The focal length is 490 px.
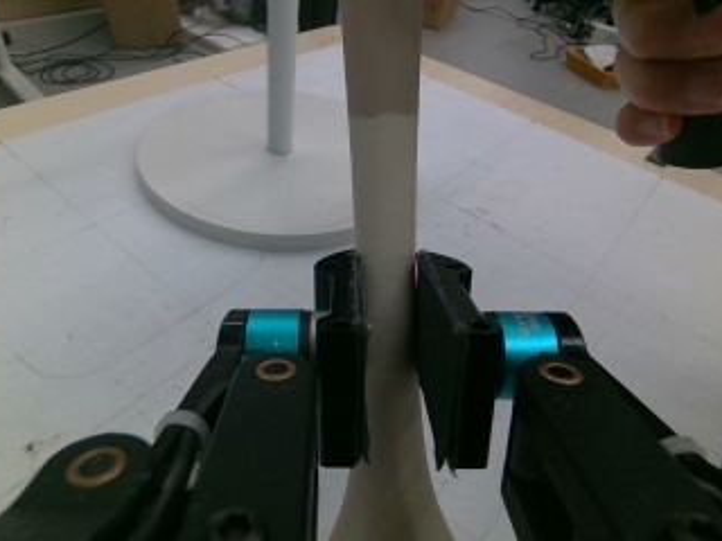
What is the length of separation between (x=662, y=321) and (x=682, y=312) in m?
0.021

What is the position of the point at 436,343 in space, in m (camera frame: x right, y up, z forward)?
(0.013, -0.013, 0.089)

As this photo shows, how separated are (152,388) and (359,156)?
0.587ft

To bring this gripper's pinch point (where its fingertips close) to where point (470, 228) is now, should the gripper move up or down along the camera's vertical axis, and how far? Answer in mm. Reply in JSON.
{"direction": "up", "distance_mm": 37}

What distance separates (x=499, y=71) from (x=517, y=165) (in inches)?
97.24

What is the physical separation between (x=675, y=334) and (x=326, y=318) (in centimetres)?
29.7

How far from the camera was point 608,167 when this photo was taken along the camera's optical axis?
0.454m

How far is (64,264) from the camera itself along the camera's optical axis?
27.2cm

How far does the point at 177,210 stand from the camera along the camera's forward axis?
30.5cm

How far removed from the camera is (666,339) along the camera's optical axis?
29.9 centimetres

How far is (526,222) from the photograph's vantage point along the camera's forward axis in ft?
1.212

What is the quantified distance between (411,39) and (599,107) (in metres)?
2.703

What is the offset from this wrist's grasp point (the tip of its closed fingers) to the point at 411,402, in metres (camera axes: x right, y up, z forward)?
(0.007, -0.023, 0.000)

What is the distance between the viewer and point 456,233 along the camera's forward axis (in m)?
0.346

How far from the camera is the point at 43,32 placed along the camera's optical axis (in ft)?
6.931

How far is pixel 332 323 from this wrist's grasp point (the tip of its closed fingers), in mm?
34

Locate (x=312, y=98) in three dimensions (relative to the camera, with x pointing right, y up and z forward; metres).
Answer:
(-0.045, 0.157, 0.443)

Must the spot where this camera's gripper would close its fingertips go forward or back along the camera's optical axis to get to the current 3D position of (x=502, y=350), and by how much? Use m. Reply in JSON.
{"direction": "back", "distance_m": 0.036}

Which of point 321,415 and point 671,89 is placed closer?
point 321,415

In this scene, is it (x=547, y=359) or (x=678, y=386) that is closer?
(x=547, y=359)

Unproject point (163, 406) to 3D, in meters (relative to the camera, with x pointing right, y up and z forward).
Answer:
(-0.090, -0.062, 0.219)

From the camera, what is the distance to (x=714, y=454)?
0.245 m

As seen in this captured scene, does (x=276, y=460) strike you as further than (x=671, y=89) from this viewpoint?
No

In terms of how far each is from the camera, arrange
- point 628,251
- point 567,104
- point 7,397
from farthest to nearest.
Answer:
point 567,104 → point 628,251 → point 7,397

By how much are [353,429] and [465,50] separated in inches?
119.66

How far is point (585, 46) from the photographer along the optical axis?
2717 millimetres

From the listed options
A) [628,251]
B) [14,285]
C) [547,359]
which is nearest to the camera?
[547,359]
